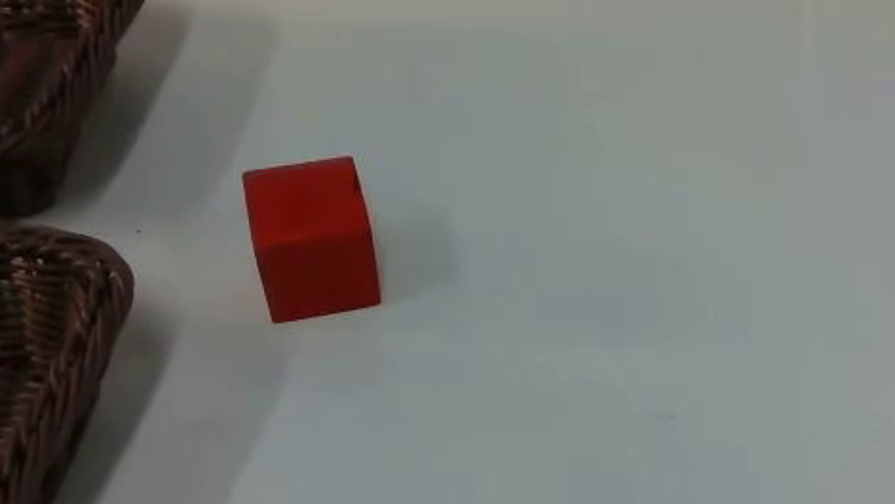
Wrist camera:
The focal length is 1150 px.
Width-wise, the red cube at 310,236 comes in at forty-nine millimetres.
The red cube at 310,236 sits four hundred eighty-seven millimetres from the camera.
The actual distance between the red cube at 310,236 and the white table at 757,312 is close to two hundred millimetres.
